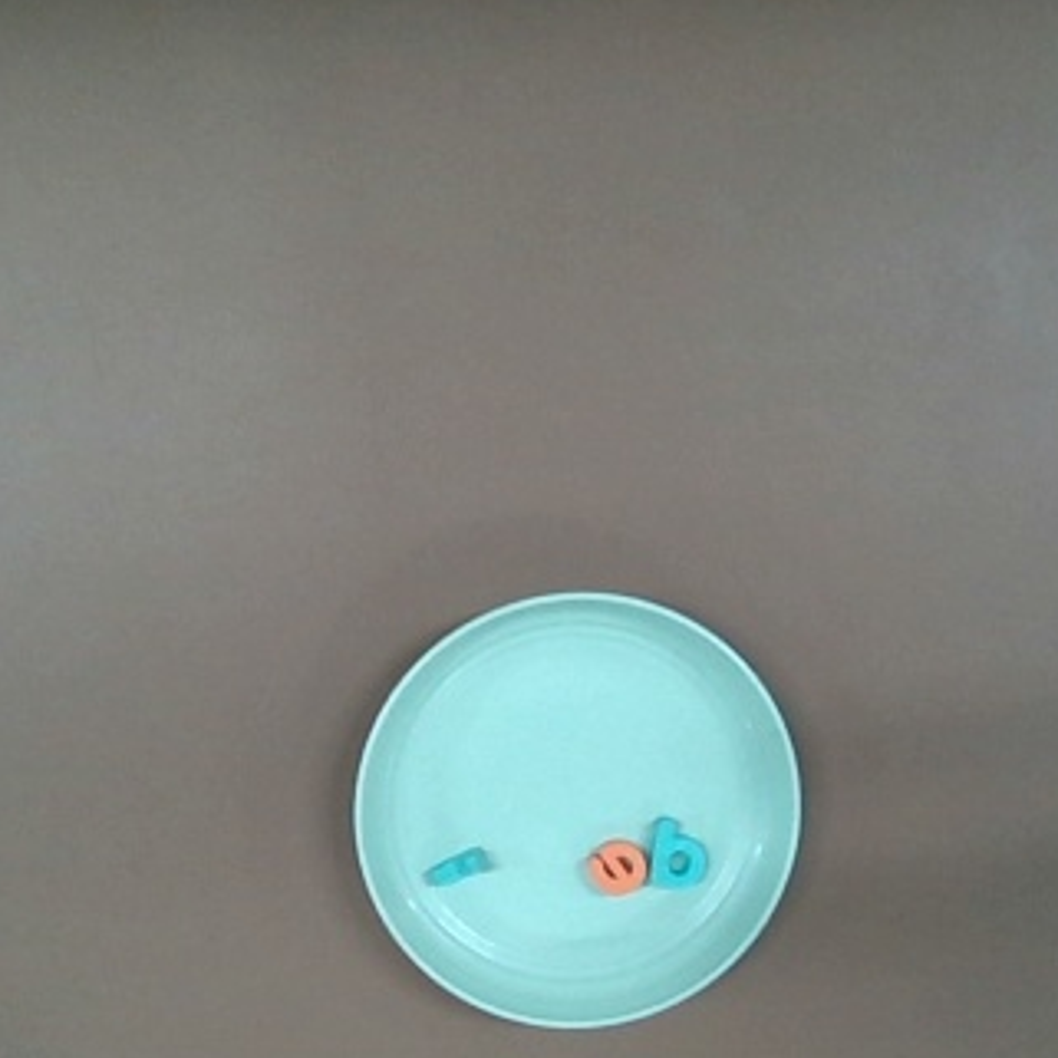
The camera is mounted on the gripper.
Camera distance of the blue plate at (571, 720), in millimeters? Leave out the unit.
583
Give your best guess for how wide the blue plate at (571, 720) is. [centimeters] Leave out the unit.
20
